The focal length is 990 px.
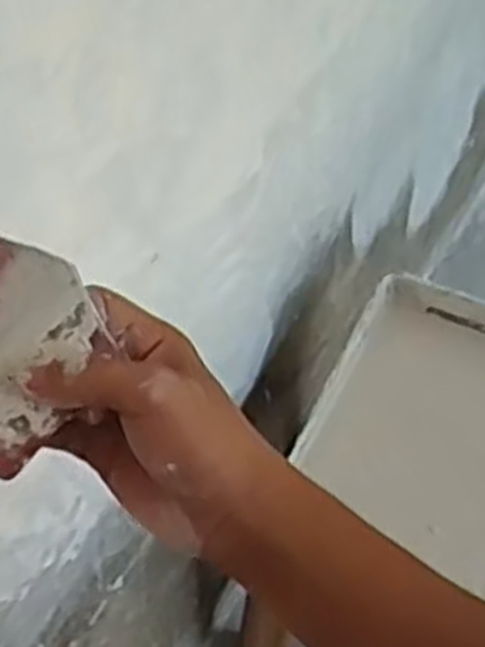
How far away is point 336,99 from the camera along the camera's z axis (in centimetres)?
91.8

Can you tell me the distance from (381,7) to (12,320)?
624 millimetres

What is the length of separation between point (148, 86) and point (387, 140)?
57.0 centimetres

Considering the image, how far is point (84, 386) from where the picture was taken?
391 millimetres

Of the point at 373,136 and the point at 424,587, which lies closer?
the point at 424,587

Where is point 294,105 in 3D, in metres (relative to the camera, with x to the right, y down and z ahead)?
(0.044, -0.183, 0.839)

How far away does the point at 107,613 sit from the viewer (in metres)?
0.979

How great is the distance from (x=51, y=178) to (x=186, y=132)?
151mm

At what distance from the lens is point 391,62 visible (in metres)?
1.027

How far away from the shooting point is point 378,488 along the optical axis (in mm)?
968

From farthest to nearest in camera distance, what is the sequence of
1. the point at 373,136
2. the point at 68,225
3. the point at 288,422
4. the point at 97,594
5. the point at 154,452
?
the point at 288,422, the point at 373,136, the point at 97,594, the point at 68,225, the point at 154,452

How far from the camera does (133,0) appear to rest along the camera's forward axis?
563 millimetres

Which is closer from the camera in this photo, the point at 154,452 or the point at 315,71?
the point at 154,452

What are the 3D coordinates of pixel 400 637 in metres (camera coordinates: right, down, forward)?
(0.065, 0.129, 0.400)

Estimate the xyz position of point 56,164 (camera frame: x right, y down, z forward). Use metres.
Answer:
(-0.106, -0.091, 0.569)

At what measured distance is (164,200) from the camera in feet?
2.344

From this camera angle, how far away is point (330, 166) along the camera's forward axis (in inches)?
39.18

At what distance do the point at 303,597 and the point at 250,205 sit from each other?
50.6 centimetres

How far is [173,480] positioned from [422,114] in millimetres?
934

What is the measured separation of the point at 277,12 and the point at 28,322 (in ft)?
1.371

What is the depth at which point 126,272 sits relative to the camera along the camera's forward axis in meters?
0.699

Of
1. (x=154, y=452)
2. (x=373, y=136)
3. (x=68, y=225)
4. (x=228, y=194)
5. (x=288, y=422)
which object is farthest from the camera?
(x=288, y=422)

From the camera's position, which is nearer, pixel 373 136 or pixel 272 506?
pixel 272 506
